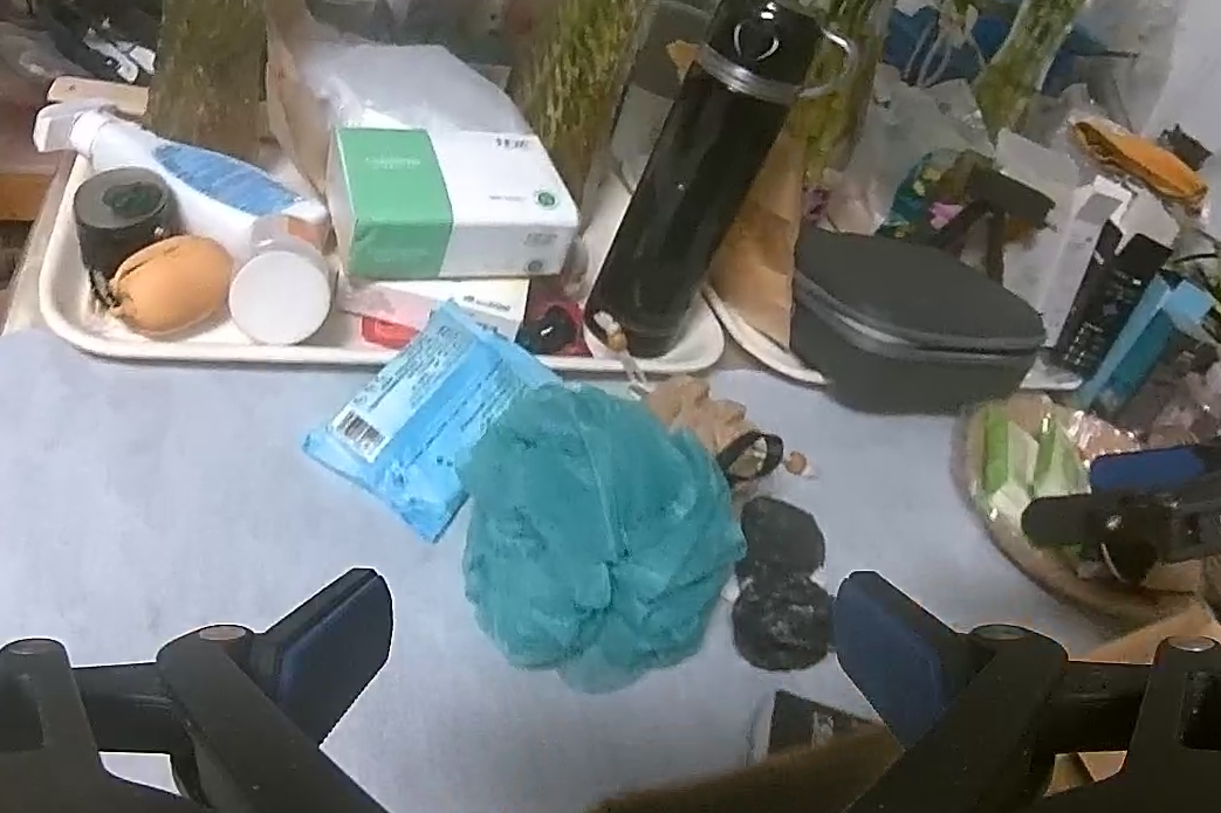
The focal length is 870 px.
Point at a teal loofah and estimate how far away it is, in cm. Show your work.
Position in the image: (605, 543)
Edge pixels: (463, 480), (716, 600)
Span in pixels = √((716 - 463)² + (600 - 480)²) = 280 px
Actual span ≈ 11.6 cm
Depth = focal length × actual span / span in pixels = 870 × 11.6 / 280 = 36.0 cm
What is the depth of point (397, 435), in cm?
41.4
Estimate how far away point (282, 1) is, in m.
0.541
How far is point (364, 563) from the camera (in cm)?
36.8
